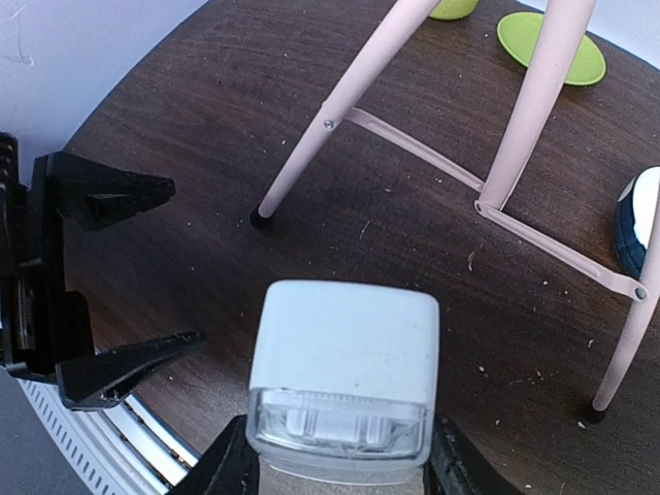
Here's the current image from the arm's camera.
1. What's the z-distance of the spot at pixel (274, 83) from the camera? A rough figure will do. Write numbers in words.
thirty-nine centimetres
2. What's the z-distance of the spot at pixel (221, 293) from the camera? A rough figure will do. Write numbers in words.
thirty centimetres
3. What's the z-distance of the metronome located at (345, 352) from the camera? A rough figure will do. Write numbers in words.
eight centimetres
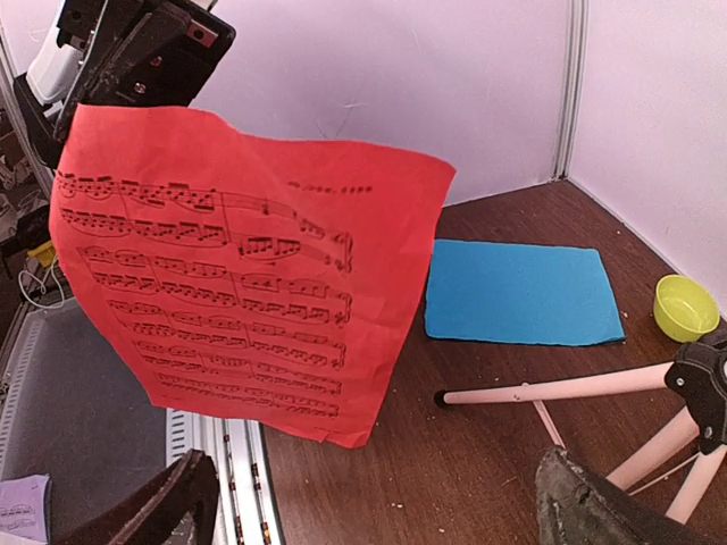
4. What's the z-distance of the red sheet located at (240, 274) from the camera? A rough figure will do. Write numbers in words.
seventeen centimetres
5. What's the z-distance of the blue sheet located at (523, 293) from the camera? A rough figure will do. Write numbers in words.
fifty-four centimetres
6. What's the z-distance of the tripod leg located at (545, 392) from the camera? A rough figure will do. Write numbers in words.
twenty-five centimetres
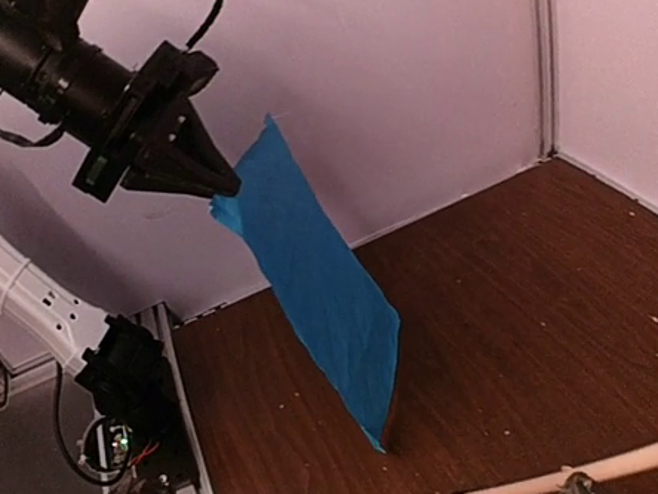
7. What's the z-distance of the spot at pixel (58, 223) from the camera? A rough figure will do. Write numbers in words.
sixty-one centimetres
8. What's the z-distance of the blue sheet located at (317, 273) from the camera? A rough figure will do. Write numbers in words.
forty-three centimetres
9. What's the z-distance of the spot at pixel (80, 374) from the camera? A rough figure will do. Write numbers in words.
forty-five centimetres
